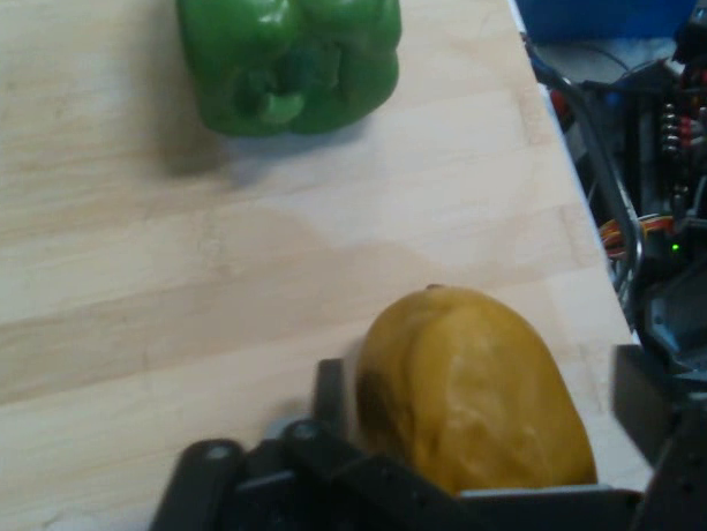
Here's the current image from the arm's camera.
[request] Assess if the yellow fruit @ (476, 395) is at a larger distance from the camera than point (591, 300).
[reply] No
